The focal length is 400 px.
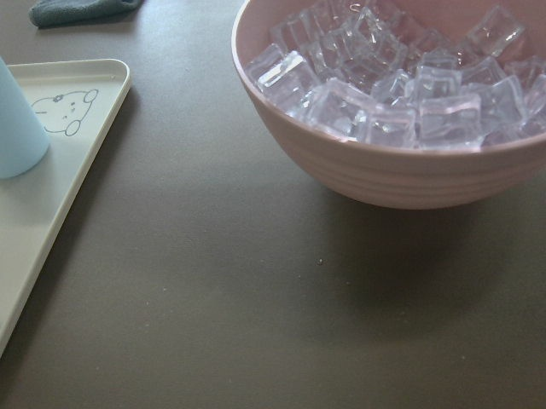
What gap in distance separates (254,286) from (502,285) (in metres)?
0.14

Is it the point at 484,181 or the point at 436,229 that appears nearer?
the point at 484,181

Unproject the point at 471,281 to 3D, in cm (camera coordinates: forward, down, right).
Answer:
(21.8, 4.1, 10.9)

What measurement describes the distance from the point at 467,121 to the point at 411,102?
0.160ft

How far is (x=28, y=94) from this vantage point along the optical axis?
0.37 meters

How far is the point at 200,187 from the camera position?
0.929ft

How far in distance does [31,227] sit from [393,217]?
0.25 metres

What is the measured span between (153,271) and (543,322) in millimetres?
218

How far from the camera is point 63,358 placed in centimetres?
22.4

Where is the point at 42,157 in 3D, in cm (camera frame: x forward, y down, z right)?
(31.8, -4.0, -18.6)

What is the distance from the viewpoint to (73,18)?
1.444 ft

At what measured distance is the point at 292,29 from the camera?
0.25 m

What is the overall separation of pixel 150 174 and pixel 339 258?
0.15 m

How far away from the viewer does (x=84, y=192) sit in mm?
296

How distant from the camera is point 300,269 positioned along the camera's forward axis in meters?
0.24

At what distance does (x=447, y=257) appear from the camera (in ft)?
0.75

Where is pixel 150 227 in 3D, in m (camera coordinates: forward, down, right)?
(0.269, 0.014, -0.083)

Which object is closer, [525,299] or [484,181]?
[484,181]

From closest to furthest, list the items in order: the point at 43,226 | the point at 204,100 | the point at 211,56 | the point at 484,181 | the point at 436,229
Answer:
the point at 484,181 → the point at 436,229 → the point at 43,226 → the point at 204,100 → the point at 211,56

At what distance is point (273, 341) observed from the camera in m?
0.21

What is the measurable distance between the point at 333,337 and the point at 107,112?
10.41 inches

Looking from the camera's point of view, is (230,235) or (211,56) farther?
(211,56)

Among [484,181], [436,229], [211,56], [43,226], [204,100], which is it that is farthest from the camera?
[211,56]
